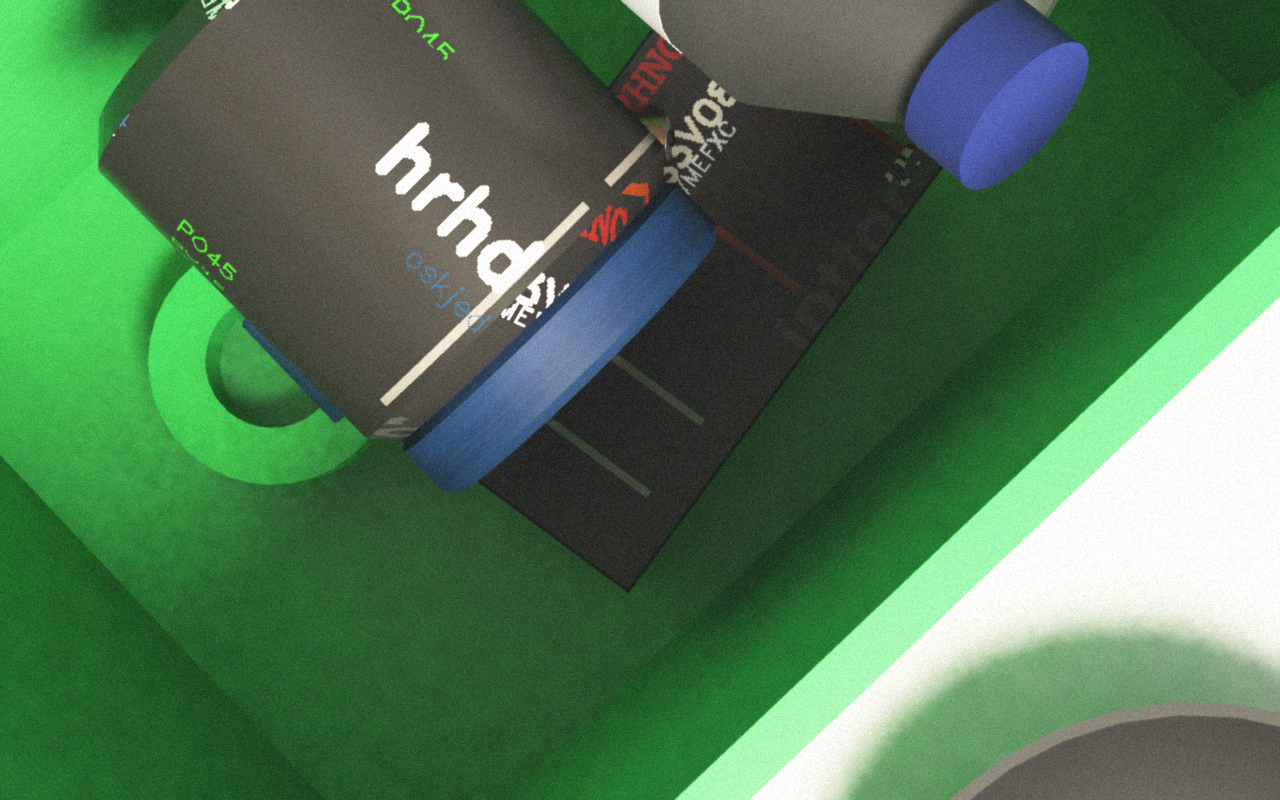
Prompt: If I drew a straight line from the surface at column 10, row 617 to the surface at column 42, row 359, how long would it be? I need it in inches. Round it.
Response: Just about 4 inches.

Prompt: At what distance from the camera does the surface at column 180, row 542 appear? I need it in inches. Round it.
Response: Roughly 21 inches from the viewpoint.

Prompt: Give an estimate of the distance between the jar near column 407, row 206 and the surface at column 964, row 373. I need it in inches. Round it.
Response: Estimated: 7 inches.

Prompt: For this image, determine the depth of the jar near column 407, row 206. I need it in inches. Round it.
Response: About 15 inches.

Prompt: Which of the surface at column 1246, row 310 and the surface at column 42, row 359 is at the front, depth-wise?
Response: The surface at column 1246, row 310 is nearer.

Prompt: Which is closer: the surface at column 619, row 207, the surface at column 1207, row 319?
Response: The surface at column 1207, row 319 is the nearer one.

